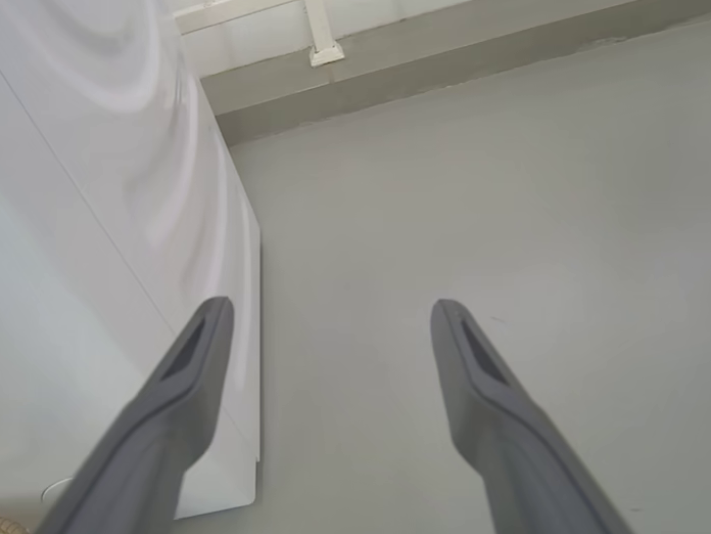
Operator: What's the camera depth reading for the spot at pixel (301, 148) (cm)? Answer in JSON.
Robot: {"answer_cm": 100.1}
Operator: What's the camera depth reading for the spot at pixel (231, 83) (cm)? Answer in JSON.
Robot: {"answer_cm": 114.8}
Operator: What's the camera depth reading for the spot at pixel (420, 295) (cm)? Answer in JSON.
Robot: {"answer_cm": 64.5}
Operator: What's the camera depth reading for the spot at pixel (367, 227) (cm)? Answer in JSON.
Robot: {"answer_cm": 77.1}
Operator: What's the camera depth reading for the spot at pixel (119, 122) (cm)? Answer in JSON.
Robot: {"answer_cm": 35.8}
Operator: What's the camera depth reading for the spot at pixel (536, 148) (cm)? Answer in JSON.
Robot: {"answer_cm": 82.3}
